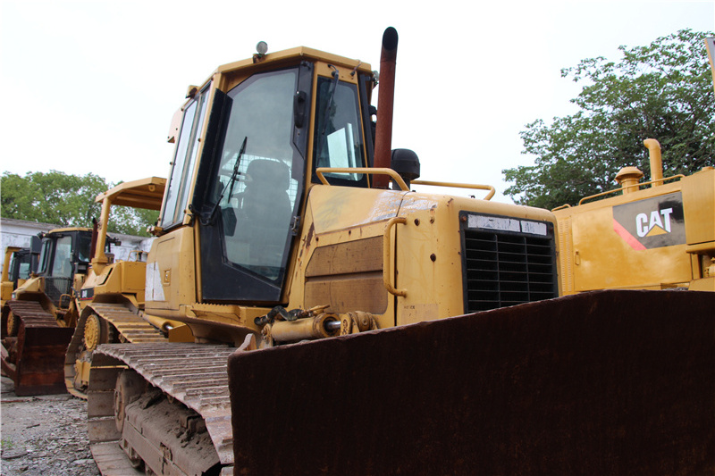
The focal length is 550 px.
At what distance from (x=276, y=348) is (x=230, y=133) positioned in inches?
103

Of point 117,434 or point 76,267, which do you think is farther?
point 76,267

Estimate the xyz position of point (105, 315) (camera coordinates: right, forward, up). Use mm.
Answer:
(-2396, 5191, -738)

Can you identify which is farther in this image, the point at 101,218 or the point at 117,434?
the point at 101,218

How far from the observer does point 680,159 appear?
1359 centimetres

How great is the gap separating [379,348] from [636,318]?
91cm

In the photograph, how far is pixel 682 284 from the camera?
19.3ft

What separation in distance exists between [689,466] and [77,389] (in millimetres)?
6564

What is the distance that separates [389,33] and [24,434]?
16.6 ft

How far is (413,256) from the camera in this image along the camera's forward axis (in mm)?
2584

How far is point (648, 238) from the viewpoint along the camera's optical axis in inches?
243

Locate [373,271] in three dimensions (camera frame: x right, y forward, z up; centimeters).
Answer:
(8, 279, -17)

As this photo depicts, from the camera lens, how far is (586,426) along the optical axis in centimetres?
181

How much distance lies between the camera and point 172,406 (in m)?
3.14

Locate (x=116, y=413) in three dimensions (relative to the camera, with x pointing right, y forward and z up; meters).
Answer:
(-1.71, 3.89, -1.25)

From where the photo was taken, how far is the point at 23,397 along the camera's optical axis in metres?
7.21

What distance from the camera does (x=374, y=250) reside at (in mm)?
2779

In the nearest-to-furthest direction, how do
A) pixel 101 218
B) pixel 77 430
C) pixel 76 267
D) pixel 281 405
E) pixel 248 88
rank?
pixel 281 405, pixel 248 88, pixel 77 430, pixel 101 218, pixel 76 267

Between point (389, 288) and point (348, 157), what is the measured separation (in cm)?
144

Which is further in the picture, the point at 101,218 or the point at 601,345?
the point at 101,218

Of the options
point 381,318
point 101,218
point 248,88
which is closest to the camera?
point 381,318

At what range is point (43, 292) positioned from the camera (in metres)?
10.3

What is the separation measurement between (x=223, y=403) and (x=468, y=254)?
125cm
